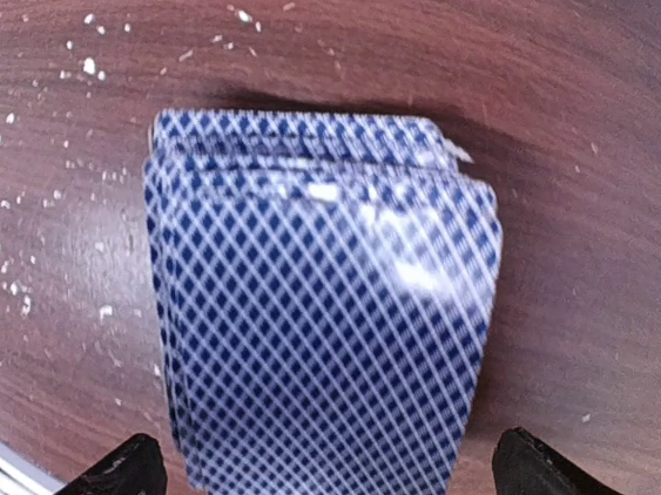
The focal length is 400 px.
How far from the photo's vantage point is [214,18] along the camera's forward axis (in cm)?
8.8

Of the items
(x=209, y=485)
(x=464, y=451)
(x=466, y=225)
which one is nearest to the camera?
(x=466, y=225)

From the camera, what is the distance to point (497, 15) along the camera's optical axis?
0.080 metres

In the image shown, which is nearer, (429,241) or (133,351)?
(429,241)

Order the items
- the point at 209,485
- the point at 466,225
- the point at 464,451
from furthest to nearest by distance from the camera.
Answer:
the point at 464,451 → the point at 209,485 → the point at 466,225

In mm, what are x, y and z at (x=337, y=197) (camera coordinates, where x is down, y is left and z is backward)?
(-9, -1, -68)

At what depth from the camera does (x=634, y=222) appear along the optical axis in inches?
3.44

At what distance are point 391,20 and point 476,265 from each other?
0.061 metres

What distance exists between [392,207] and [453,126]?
36 millimetres

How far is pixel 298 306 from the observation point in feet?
0.239

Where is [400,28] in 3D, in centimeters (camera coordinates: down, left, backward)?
(-5.2, -1.7, -8.4)

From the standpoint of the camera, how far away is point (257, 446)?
82 millimetres

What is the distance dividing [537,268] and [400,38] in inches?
2.62

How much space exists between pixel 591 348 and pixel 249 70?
4.76 inches

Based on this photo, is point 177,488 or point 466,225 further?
point 177,488

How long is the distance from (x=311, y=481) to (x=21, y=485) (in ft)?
0.662

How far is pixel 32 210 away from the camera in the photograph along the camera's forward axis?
0.352ft

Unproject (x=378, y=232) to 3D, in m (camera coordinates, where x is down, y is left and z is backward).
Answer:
(-0.003, -0.008, -0.068)

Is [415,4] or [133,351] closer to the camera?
[415,4]

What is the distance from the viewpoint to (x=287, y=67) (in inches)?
3.53

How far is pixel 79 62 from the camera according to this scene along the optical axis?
3.71 inches

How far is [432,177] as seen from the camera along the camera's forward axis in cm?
6.8
